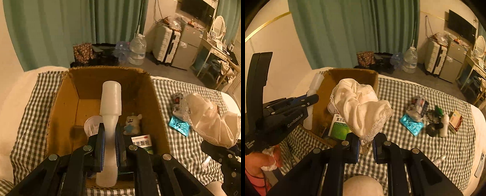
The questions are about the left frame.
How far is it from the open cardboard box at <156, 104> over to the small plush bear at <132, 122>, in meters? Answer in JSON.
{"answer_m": 0.100}

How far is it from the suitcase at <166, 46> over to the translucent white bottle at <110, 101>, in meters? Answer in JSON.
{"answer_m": 1.663}

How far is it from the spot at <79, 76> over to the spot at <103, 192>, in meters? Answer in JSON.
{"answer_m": 0.327}

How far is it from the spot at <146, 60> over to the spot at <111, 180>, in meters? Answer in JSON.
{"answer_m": 1.803}

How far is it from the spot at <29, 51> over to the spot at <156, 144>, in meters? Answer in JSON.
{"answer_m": 0.799}

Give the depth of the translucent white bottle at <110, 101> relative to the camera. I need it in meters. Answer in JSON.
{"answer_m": 0.117}

